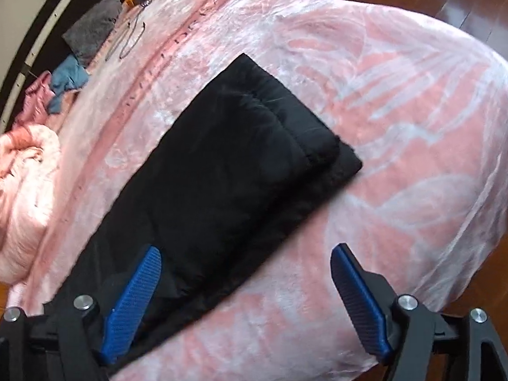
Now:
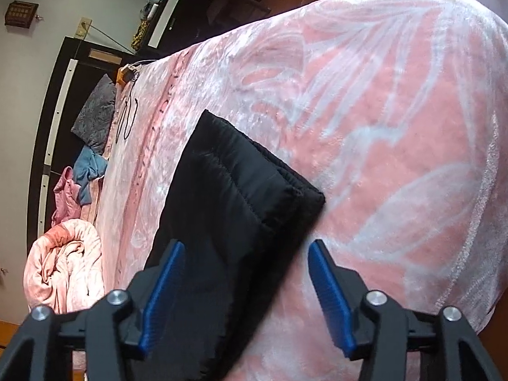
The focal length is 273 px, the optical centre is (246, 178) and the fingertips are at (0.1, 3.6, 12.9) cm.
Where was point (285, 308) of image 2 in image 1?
[301, 253]
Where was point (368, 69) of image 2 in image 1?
[421, 82]
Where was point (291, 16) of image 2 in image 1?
[355, 7]
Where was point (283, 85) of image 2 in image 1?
[337, 62]
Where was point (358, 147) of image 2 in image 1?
[401, 137]
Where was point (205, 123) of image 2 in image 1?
[243, 66]
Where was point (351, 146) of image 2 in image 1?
[395, 133]
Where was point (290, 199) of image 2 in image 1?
[334, 154]
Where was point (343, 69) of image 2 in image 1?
[399, 73]
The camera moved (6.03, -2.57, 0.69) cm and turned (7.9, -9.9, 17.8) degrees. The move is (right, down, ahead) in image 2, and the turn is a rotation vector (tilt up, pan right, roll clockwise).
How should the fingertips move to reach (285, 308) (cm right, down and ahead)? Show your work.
Match in image 1: (301, 253)
Lens distortion: significant, but it mostly cancels in the depth
With the camera's turn undone = (301, 253) rotated by (-7.9, 9.9, -17.8) degrees = (385, 270)
Disparity in x = 385 − 285 = 100 px
Pixels from centre = 385 − 246 = 139 px
Depth = (focal length × move right − pixels from centre × move ahead) / disparity = (273 × 6.03 − 139 × 0.69) / 100 = (1646.19 − 95.91) / 100 = 1550.28 / 100 = 15.5 cm
Right of the camera ≈ 2.5 cm
Down from the camera ≈ 8.1 cm
From the fingertips = (right, down, depth) − fingertips = (2.5, 8.1, 15.5) − (0.1, 3.6, 12.9) = (2.4, 4.5, 2.6) cm
Between the fingers? no
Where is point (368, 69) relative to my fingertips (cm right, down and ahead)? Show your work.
Match in image 1: (421, 82)
Lens distortion: too large to triangulate
Depth ≈ 15.0 cm
Right of the camera ≈ 7.7 cm
Down from the camera ≈ -6.9 cm
From the fingertips = (right, down, depth) − fingertips = (7.7, -6.9, 15.0) − (0.1, 3.6, 12.9) = (7.6, -10.5, 2.1) cm
Between the fingers? no
